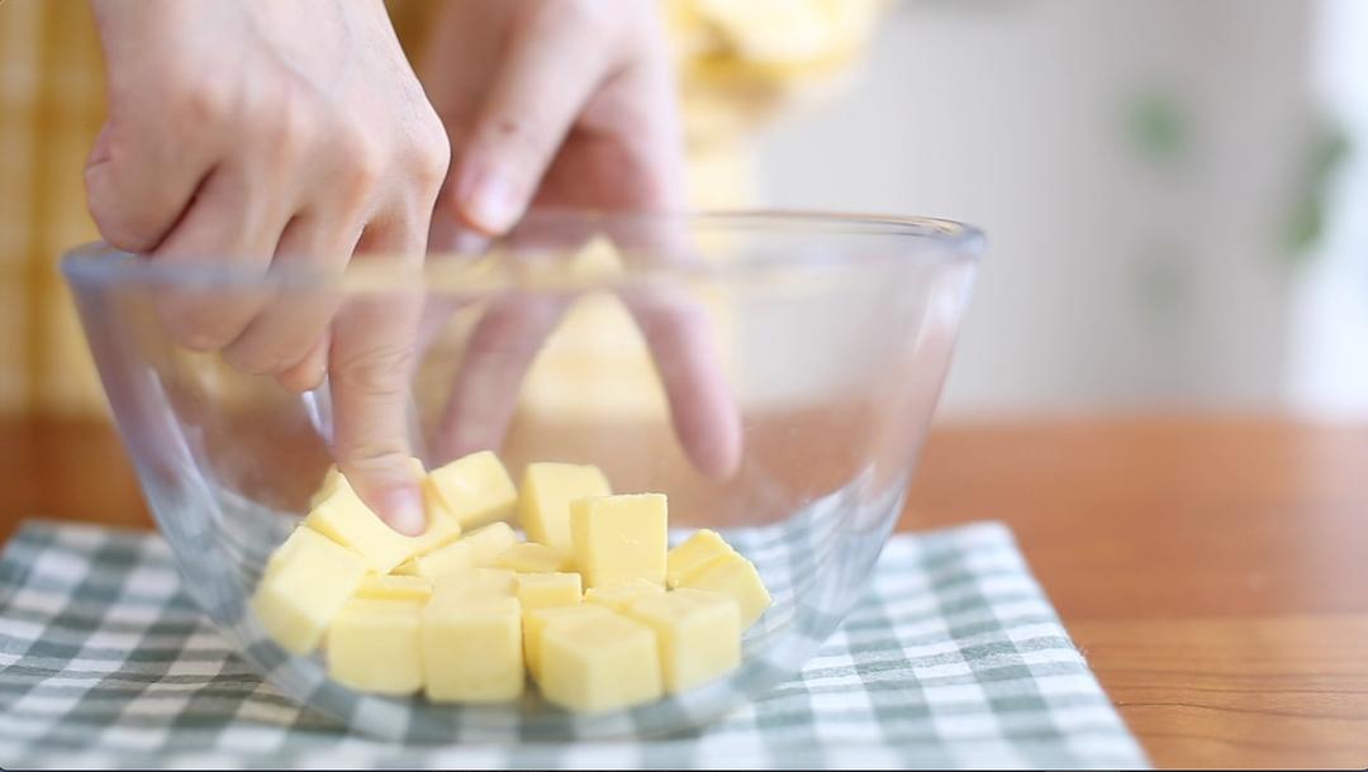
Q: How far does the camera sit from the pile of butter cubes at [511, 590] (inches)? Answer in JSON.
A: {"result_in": 18.5}
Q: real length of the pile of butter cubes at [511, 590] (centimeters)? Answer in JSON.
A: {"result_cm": 11.3}
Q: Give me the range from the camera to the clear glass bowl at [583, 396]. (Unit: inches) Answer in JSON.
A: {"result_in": 19.6}
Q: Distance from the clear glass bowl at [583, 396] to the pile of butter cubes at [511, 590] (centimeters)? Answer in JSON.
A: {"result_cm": 5.4}
